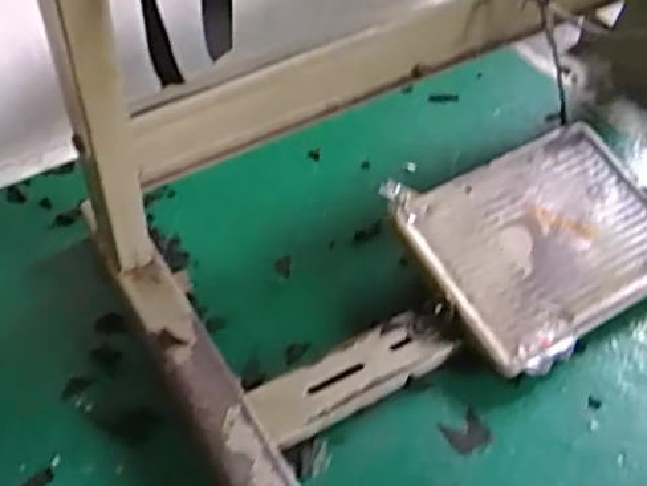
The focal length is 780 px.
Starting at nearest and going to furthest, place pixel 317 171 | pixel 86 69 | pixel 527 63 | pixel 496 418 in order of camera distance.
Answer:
pixel 86 69
pixel 496 418
pixel 317 171
pixel 527 63

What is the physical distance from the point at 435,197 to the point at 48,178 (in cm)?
50.3

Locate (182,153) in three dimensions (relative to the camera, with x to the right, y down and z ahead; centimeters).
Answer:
(-14.1, -9.0, 78.3)

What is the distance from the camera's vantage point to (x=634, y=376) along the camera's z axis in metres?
0.764

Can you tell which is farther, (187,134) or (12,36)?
(12,36)

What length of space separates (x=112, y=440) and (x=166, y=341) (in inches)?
4.03

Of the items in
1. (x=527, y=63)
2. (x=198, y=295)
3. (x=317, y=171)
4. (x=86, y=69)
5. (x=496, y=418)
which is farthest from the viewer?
(x=527, y=63)

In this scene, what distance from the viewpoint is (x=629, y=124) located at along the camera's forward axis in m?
1.052

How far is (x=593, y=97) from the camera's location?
1.117 metres

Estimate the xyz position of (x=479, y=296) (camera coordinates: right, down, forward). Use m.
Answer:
(0.158, 0.054, 0.783)

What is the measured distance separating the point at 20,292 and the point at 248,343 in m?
0.267

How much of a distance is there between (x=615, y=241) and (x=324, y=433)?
38.2cm

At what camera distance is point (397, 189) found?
833mm

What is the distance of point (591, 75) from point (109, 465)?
86.7 centimetres

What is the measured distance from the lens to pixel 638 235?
2.767 feet

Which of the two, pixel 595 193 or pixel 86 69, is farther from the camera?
pixel 595 193

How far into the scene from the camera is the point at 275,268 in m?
0.890

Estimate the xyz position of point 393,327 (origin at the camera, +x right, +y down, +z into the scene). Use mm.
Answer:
(71, 85, 787)

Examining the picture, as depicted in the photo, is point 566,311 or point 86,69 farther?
point 566,311

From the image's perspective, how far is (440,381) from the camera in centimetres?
76.7

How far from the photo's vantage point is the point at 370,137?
3.444 ft

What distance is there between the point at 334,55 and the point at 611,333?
1.330 ft

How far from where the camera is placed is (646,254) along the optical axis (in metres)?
0.832
